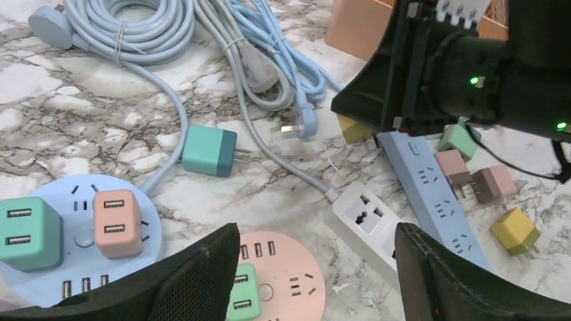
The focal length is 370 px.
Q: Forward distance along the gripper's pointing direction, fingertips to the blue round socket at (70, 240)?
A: 6.6 cm
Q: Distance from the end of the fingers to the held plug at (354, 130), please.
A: 21.0 cm
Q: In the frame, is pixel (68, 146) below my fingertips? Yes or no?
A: no
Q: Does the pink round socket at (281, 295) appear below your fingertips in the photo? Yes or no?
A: yes
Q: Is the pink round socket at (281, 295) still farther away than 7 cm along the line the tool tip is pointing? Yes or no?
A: no
